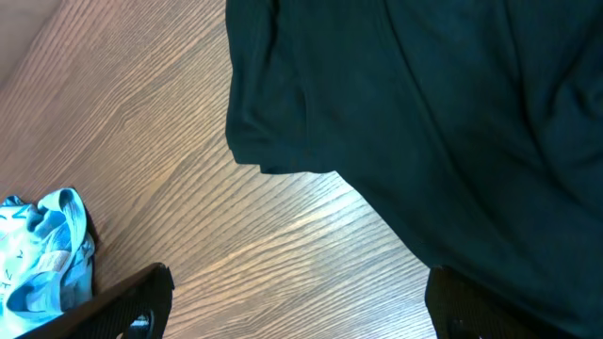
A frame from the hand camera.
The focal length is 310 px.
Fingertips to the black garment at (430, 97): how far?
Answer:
Approximately 206 mm.
